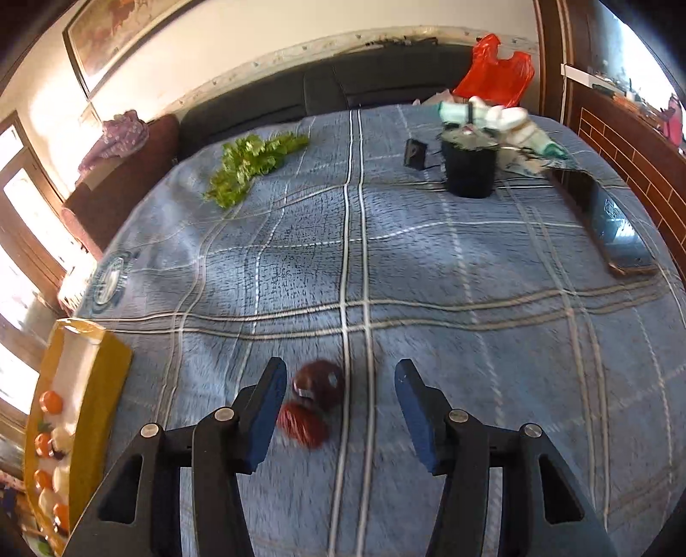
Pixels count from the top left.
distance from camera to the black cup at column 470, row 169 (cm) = 19
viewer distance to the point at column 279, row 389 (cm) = 10
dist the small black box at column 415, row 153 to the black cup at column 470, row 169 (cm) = 7
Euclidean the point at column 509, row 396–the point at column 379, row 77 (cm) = 133
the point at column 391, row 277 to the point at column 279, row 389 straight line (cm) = 11
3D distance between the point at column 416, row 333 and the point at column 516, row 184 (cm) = 21
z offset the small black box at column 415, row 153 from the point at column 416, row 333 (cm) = 9
